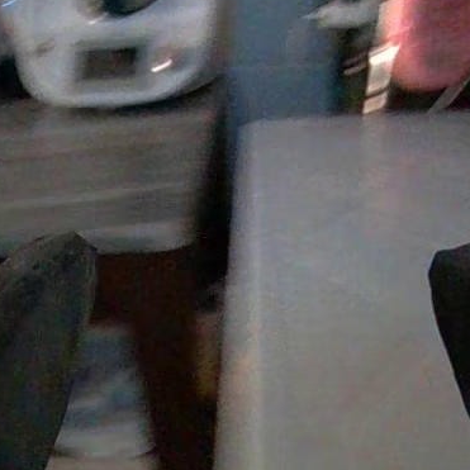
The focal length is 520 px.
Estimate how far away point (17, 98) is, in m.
0.859
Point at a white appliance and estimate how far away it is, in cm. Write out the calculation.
Position in the image: (91, 56)
Opposite edges: (9, 26), (224, 26)
Apparent size = 224 - 9 = 215 px
Real size ≈ 31.1 cm
Distance from the camera = focal length × real size / apparent size = 520 × 31.1 / 215 = 75.2 cm
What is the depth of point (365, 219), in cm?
34.8
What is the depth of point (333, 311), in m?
0.256
